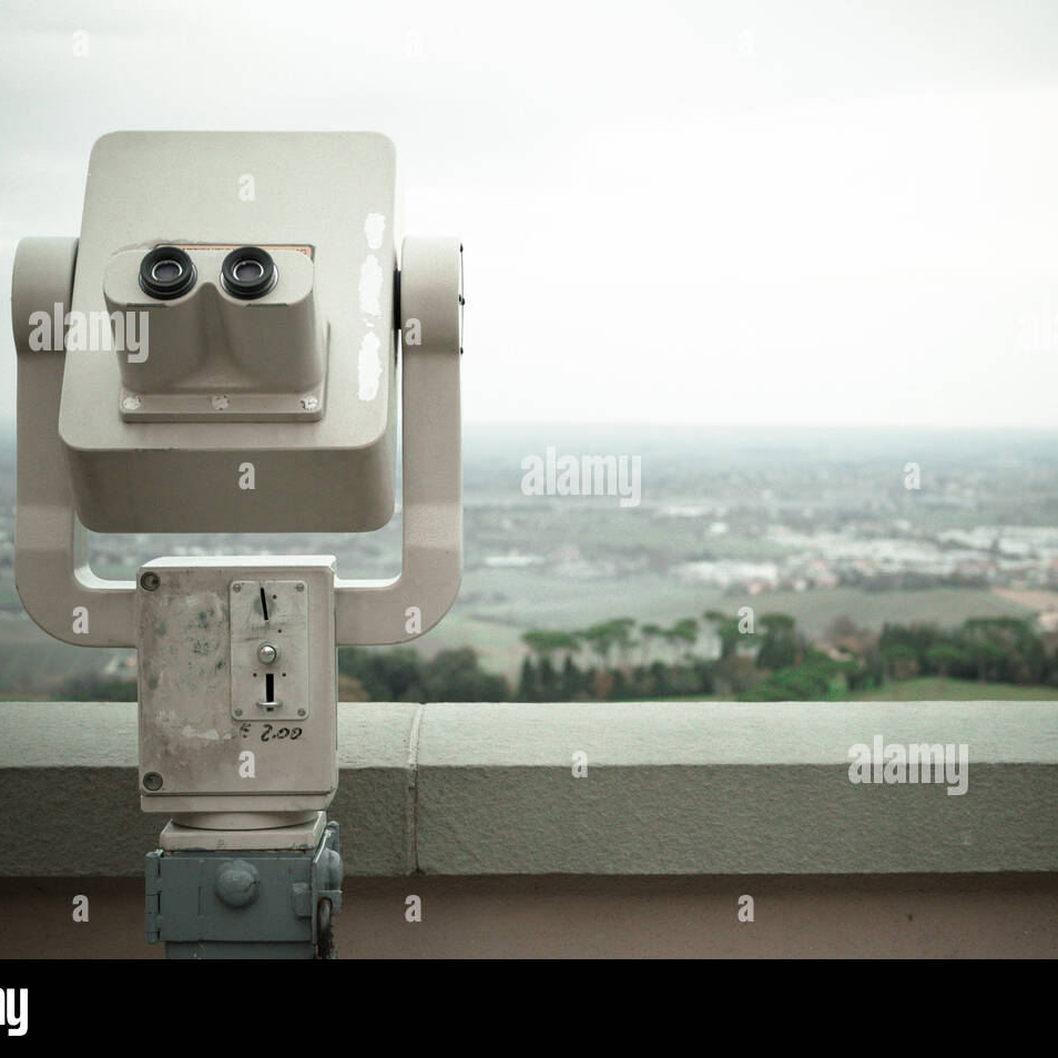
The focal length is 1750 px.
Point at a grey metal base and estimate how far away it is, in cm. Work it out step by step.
Pixel: (245, 899)
Edge pixels: (146, 907), (339, 893)
Apparent size = √((339 - 146)² + (907 - 893)²) = 194 px
Real size ≈ 15.9 cm
Distance = focal length · real size / apparent size = 1750 · 15.9 / 194 = 143.4 cm
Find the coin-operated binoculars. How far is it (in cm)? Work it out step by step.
Pixel: (236, 438)
Edge pixels: (236, 133), (236, 952)
Apparent size = 952 - 133 = 819 px
Real size ≈ 67.2 cm
Distance = focal length · real size / apparent size = 1750 · 67.2 / 819 = 143.6 cm
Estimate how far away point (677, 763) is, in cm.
176.8
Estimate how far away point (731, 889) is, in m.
1.823
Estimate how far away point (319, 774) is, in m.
1.443
